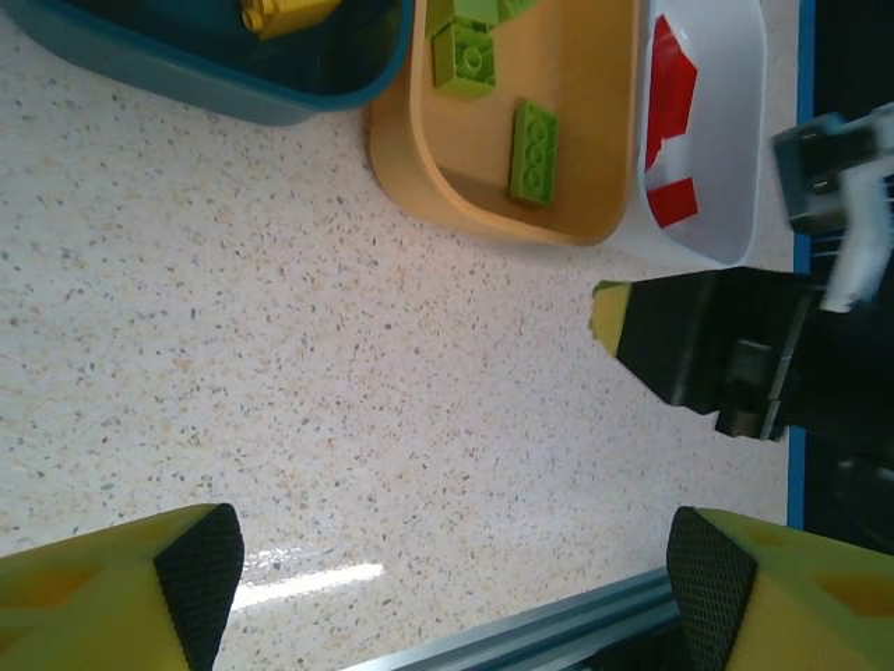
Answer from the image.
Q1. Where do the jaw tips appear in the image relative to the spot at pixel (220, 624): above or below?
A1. above

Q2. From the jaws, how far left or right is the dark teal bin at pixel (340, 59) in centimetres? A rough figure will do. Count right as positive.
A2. -6

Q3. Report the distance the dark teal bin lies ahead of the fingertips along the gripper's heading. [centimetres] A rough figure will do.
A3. 24

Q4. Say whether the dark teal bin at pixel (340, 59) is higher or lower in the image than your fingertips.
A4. higher

